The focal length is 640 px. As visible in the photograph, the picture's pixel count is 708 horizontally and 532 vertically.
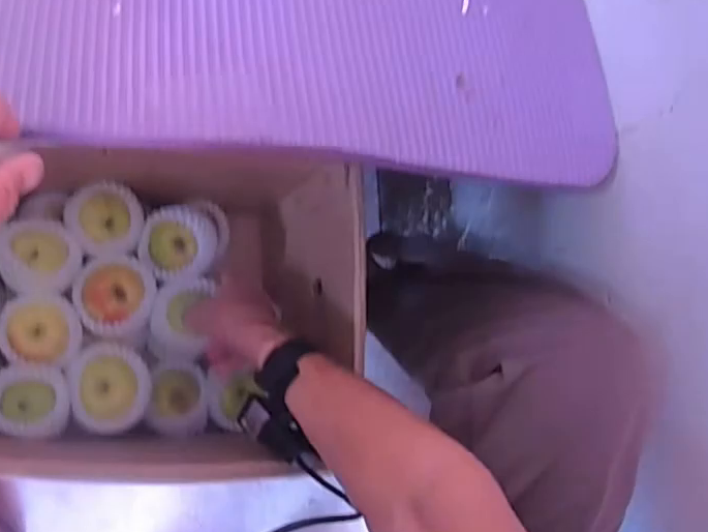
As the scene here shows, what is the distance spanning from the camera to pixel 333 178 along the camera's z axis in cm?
56.9

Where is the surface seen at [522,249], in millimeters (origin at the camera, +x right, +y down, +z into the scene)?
(156, -13, 569)

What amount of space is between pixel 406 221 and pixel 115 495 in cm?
47.1

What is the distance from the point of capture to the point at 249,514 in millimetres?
706

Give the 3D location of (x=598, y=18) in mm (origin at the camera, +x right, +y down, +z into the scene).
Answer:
(211, -188, 461)

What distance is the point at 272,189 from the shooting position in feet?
2.189

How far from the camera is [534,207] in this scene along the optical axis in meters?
0.551

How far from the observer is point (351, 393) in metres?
0.418

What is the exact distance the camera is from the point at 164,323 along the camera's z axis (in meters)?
0.599

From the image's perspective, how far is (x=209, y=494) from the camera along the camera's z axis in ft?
2.274

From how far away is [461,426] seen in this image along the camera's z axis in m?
0.401

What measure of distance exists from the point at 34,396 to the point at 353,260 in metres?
0.310

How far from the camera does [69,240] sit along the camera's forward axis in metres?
0.576

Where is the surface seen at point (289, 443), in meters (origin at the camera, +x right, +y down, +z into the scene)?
(-0.044, 0.134, 0.470)
